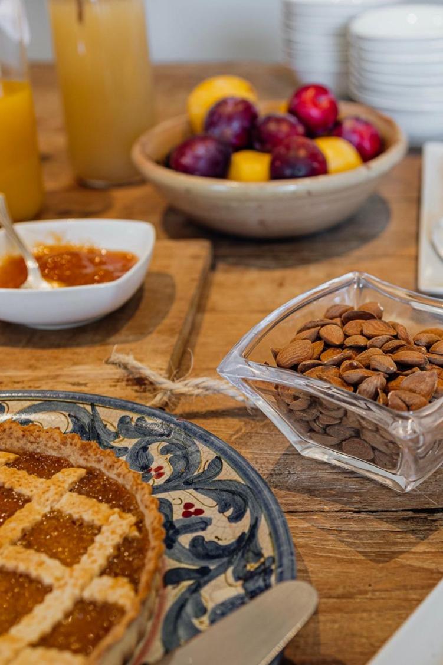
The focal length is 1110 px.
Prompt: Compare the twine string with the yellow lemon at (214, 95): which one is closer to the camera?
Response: twine string

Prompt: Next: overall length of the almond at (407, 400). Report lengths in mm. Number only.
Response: 25

